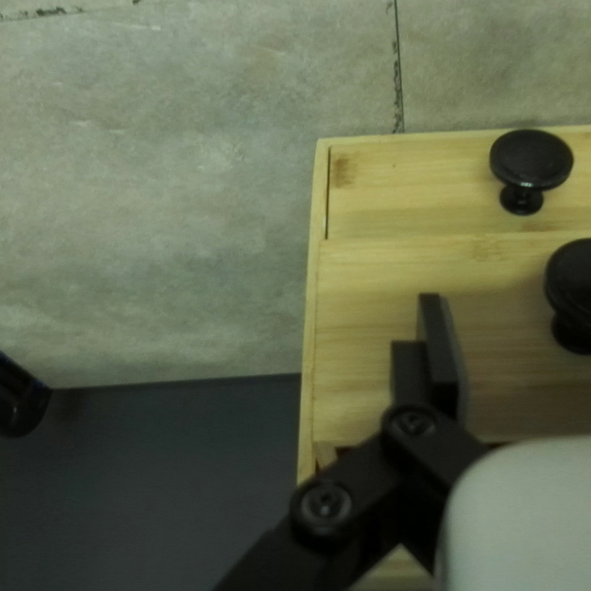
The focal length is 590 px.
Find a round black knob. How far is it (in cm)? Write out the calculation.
Location: (531, 156)
Opposite edges: (499, 179), (573, 157)
Size in the image = √((573 − 499)² + (179 − 157)²) = 77 px
Physical size ≈ 2.9 cm
Depth = focal length × physical size ÷ size in the image = 590 × 2.9 ÷ 77 = 22.2 cm
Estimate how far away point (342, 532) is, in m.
0.09
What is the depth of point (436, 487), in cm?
9.6
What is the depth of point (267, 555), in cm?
9.0
